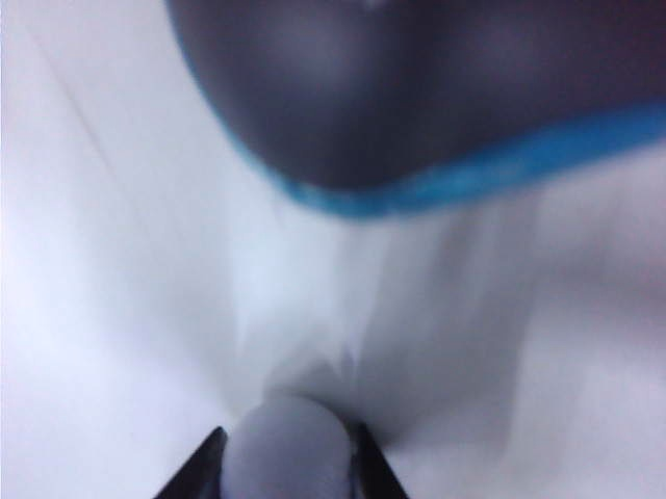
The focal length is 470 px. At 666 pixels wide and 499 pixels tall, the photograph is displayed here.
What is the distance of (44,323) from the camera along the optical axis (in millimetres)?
121

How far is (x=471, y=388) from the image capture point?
0.095 meters

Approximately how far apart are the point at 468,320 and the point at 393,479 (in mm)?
31

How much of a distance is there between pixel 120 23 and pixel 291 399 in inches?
3.16

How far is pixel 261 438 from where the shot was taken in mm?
88

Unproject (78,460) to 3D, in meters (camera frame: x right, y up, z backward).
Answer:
(-0.075, -0.061, -0.137)

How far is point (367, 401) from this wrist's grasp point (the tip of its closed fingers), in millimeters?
17

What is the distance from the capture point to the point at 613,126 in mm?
69

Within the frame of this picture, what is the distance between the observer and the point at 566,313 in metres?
0.085

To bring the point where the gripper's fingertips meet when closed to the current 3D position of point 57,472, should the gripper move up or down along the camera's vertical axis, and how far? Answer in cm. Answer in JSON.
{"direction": "down", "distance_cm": 3.0}

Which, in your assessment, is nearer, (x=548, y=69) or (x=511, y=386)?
(x=548, y=69)

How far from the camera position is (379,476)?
81 millimetres

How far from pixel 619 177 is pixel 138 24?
0.087m

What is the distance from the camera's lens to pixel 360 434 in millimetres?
92

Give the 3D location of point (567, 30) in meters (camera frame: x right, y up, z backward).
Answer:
(0.032, 0.030, -0.066)

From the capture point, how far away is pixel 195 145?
0.304 ft

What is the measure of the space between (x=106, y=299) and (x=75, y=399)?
36 mm

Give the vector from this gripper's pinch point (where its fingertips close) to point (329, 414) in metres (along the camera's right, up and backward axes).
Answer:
(0.007, 0.003, -0.002)

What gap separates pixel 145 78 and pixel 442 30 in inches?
2.20

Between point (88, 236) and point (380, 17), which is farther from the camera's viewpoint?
point (88, 236)

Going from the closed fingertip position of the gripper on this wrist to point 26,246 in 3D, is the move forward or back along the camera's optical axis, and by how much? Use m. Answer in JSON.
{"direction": "forward", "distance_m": 0.018}

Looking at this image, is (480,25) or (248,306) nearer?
(480,25)

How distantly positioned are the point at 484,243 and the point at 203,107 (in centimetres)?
5.8

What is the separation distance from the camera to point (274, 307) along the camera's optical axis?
101 mm

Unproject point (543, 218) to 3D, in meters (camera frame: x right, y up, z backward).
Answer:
(0.034, 0.005, -0.080)
